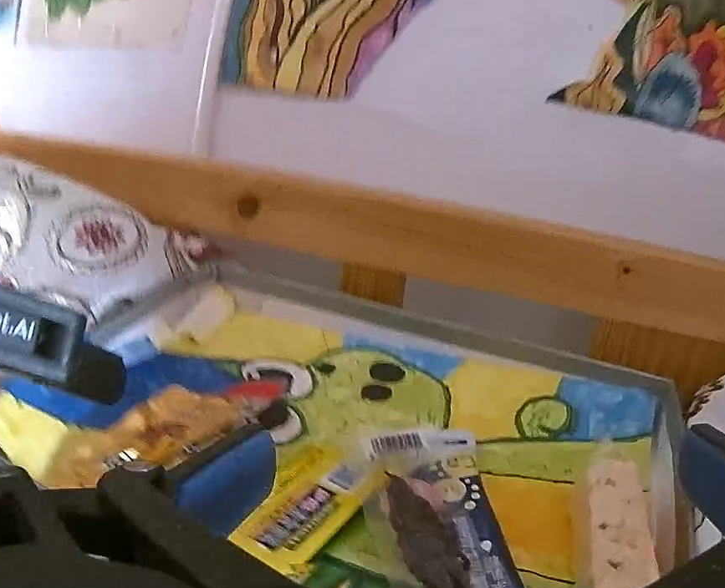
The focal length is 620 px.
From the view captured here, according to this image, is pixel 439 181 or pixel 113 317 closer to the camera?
pixel 113 317

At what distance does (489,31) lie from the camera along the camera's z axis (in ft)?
1.502

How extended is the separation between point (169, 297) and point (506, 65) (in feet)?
1.022

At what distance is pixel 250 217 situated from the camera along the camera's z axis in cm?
48.4

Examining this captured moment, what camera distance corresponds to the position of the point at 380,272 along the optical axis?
0.460 meters

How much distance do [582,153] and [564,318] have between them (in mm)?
135

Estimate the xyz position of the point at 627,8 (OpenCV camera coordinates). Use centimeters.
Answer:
(19.8, -22.3, 41.8)

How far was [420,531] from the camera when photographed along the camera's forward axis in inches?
10.66

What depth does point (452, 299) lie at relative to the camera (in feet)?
1.468

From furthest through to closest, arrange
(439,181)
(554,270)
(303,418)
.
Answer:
(439,181) > (554,270) > (303,418)

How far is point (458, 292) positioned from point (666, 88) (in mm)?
227

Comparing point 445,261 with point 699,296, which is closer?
point 699,296

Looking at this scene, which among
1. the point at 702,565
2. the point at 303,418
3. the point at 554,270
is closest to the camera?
the point at 702,565

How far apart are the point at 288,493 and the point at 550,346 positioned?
0.731 feet

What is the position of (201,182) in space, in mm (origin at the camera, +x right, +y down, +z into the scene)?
(-132, -89, 493)

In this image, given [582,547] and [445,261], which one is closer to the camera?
[582,547]

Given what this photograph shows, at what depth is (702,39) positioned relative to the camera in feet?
1.323

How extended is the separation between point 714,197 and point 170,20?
514 millimetres

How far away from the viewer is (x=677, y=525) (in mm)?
251

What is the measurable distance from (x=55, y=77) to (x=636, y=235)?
0.613 metres

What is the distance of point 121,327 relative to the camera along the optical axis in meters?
0.403

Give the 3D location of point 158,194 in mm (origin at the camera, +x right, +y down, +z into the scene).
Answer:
(-174, -82, 506)

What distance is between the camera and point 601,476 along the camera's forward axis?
0.282 m
